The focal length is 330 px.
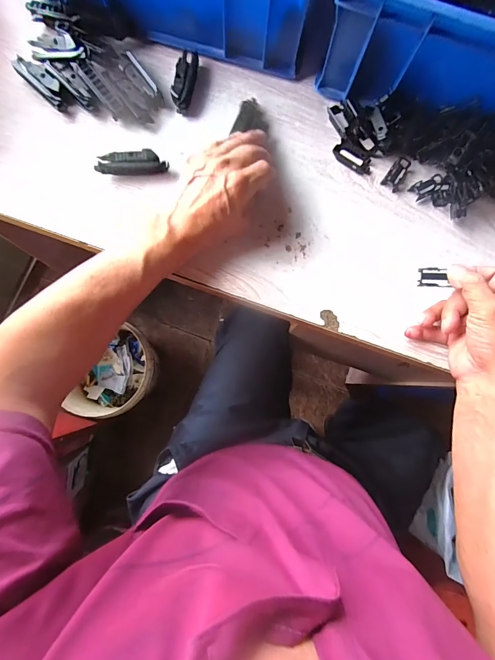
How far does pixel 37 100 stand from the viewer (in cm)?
40.1

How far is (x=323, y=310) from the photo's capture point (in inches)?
14.91

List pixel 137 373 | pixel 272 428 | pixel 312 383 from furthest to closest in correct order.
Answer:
1. pixel 312 383
2. pixel 137 373
3. pixel 272 428

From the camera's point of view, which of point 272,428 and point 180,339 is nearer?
point 272,428

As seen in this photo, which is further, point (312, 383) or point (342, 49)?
point (312, 383)

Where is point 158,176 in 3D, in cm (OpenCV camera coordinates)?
(-10.5, -18.2, 38.9)

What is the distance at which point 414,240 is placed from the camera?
394 mm

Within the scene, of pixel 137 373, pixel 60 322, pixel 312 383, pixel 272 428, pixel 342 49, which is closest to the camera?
pixel 60 322

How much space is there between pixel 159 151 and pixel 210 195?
0.430 feet

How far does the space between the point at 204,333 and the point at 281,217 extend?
78.0cm

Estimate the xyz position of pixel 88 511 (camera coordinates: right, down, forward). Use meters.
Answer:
(-0.467, 0.533, 0.965)

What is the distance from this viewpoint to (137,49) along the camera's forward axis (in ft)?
1.344

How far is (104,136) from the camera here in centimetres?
40.0

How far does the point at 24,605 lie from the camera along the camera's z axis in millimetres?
175

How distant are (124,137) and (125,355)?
0.720 metres

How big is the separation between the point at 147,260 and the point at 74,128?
0.741 ft

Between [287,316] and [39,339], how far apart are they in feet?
0.810

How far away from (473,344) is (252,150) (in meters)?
0.291

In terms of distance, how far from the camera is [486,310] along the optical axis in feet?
0.986

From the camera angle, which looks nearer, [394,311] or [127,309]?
[127,309]

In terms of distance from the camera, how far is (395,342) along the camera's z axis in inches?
14.65

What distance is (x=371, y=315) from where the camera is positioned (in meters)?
0.379

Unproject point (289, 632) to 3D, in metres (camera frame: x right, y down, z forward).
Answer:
(0.024, 0.170, 0.184)
